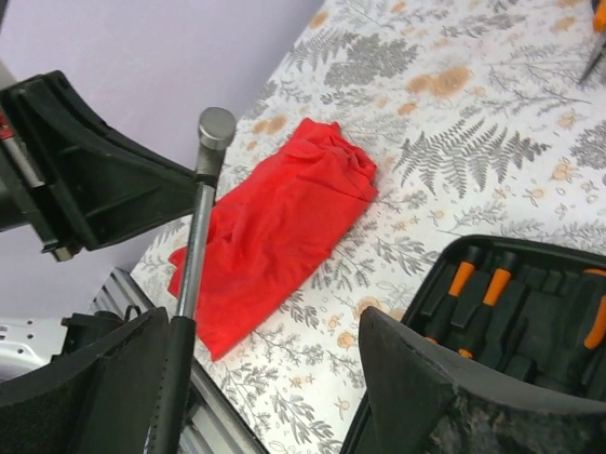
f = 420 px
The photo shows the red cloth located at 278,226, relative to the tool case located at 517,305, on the left.
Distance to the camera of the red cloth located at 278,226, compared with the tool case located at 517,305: farther.
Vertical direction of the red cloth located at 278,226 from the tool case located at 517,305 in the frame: up
